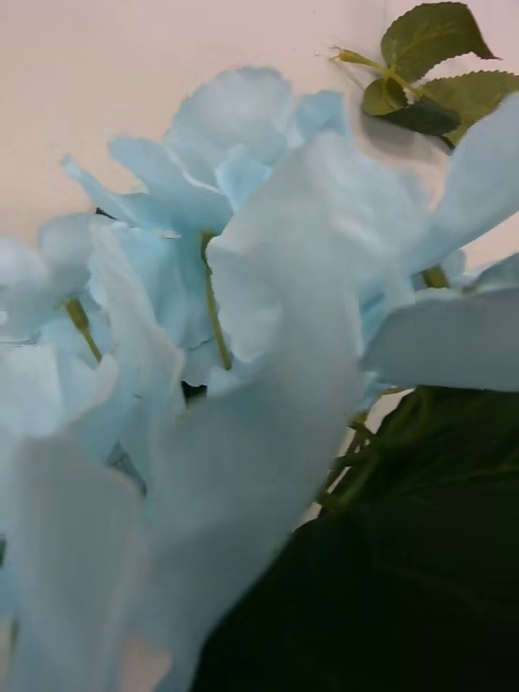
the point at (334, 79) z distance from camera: 18.9 centimeters
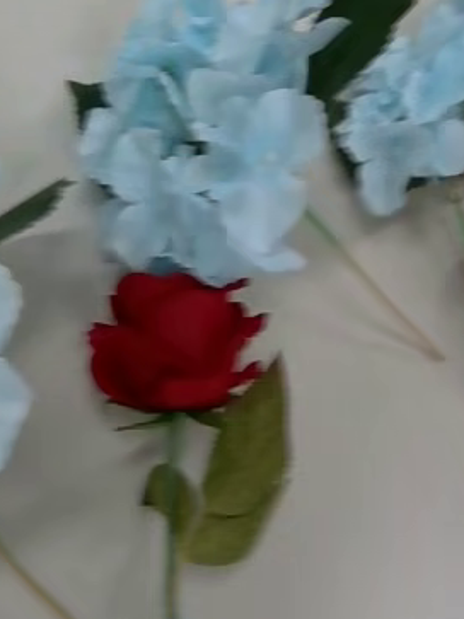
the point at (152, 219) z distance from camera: 29.7 centimeters
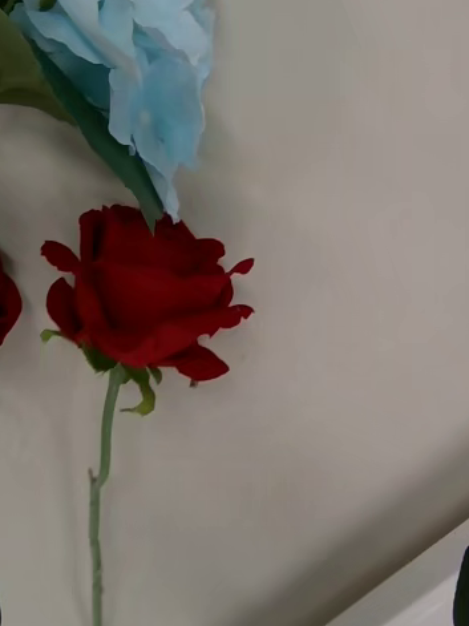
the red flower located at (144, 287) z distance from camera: 19.1 centimeters
